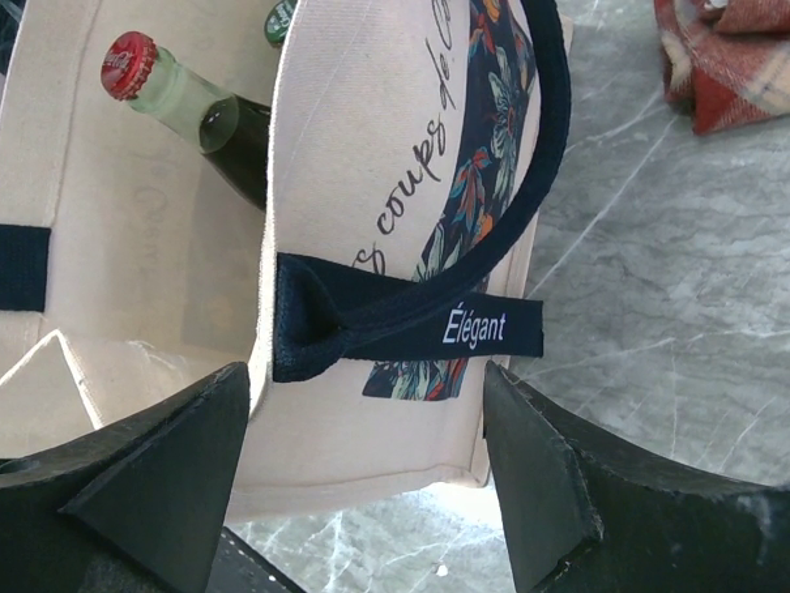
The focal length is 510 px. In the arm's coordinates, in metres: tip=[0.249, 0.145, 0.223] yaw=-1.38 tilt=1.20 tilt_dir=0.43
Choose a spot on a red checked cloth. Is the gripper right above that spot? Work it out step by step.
Red checked cloth: at (733, 77)
Spot straight below the gripper: (552, 413)
Gap right in the picture ~ 0.123 m
Gap up in the picture ~ 0.181 m
Picture right, in the arm's axes = (cos(yaw), sin(yaw)) = (cos(-1.38), sin(-1.38)) = (0.190, -0.982)
Picture up, in the arm's axes = (-sin(yaw), cos(yaw)) = (0.982, 0.190)
Move = gap right * picture right + gap up * picture up = 0.123 * (0.190, -0.982) + 0.181 * (0.982, 0.190) = (0.201, -0.086) m
Goal = tip + move = (0.249, 0.145) + (0.201, -0.086) = (0.450, 0.059) m
Distance to move = sqrt(0.201**2 + (-0.086)**2) = 0.219 m
Lined up (within 0.02 m)? 0.219 >= 0.02, so no
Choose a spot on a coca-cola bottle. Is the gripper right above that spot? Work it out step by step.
Coca-cola bottle: at (225, 124)
Spot straight below the gripper: (552, 413)
Gap right in the picture ~ -0.088 m
Gap up in the picture ~ 0.124 m
Picture right, in the arm's axes = (cos(yaw), sin(yaw)) = (cos(-1.38), sin(-1.38)) = (0.190, -0.982)
Picture up, in the arm's axes = (-sin(yaw), cos(yaw)) = (0.982, 0.190)
Move = gap right * picture right + gap up * picture up = -0.088 * (0.190, -0.982) + 0.124 * (0.982, 0.190) = (0.105, 0.110) m
Goal = tip + move = (0.249, 0.145) + (0.105, 0.110) = (0.354, 0.255) m
Distance to move = sqrt(0.105**2 + 0.110**2) = 0.152 m
Lined up (within 0.02 m)? 0.152 >= 0.02, so no
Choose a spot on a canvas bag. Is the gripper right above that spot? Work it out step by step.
Canvas bag: at (173, 284)
Spot straight below the gripper: (552, 413)
Gap right in the picture ~ -0.163 m
Gap up in the picture ~ 0.068 m
Picture right, in the arm's axes = (cos(yaw), sin(yaw)) = (cos(-1.38), sin(-1.38)) = (0.190, -0.982)
Picture up, in the arm's axes = (-sin(yaw), cos(yaw)) = (0.982, 0.190)
Move = gap right * picture right + gap up * picture up = -0.163 * (0.190, -0.982) + 0.068 * (0.982, 0.190) = (0.036, 0.173) m
Goal = tip + move = (0.249, 0.145) + (0.036, 0.173) = (0.285, 0.318) m
Distance to move = sqrt(0.036**2 + 0.173**2) = 0.177 m
Lined up (within 0.02 m)? 0.177 >= 0.02, so no
